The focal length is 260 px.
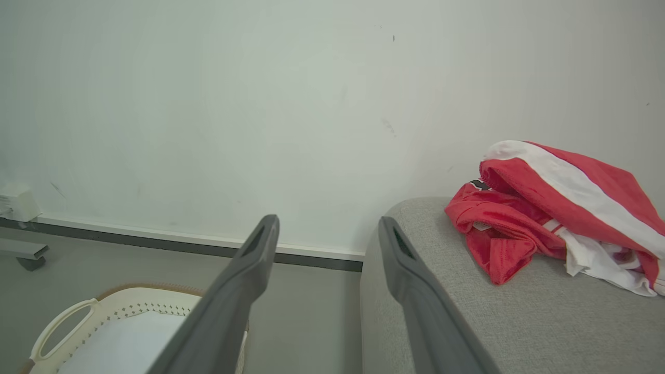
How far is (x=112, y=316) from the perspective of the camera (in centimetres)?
46.9

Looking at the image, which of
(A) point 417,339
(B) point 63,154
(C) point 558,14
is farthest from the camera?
(B) point 63,154

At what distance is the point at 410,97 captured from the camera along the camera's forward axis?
51.8 centimetres

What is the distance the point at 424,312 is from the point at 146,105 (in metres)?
0.717

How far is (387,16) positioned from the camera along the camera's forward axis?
17.85 inches

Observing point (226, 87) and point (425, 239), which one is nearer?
point (425, 239)

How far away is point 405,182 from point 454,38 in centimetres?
30.3

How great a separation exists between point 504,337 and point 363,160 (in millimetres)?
442

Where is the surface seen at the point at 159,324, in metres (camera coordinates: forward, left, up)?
(0.495, 0.341, -0.240)

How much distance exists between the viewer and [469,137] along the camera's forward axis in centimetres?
54.7

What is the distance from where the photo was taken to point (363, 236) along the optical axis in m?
0.703

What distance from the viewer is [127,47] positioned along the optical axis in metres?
0.508

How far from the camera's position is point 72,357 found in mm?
395

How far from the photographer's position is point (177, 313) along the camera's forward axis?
0.506 meters

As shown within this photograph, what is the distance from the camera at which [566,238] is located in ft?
0.899

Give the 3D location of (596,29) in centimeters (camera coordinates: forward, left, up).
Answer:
(42.5, -49.7, 32.7)

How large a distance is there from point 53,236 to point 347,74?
103.4cm

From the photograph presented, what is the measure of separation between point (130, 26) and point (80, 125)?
0.966ft

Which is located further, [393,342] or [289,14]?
[289,14]

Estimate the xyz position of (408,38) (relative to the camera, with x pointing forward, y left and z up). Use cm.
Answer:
(46.7, -14.8, 31.5)

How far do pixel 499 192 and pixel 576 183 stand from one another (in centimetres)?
7.9

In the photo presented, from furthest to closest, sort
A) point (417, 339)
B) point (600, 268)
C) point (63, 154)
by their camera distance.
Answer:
point (63, 154) → point (600, 268) → point (417, 339)
